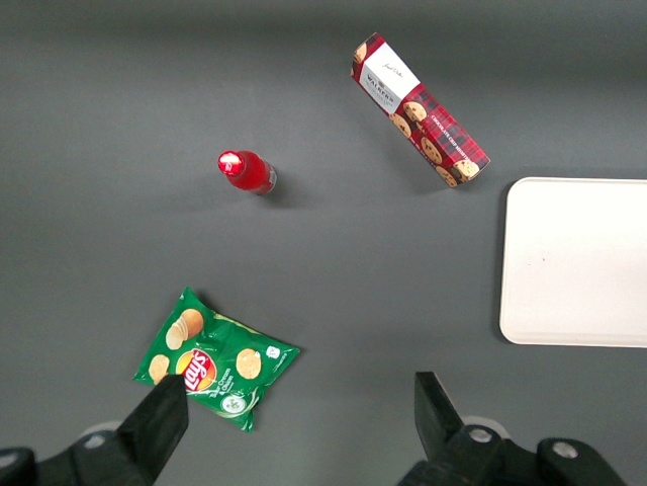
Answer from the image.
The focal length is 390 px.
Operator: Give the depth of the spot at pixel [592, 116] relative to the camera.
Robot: approximately 0.586 meters
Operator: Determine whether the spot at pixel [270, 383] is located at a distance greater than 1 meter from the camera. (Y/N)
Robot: N
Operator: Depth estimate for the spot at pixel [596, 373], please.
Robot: approximately 0.623 meters
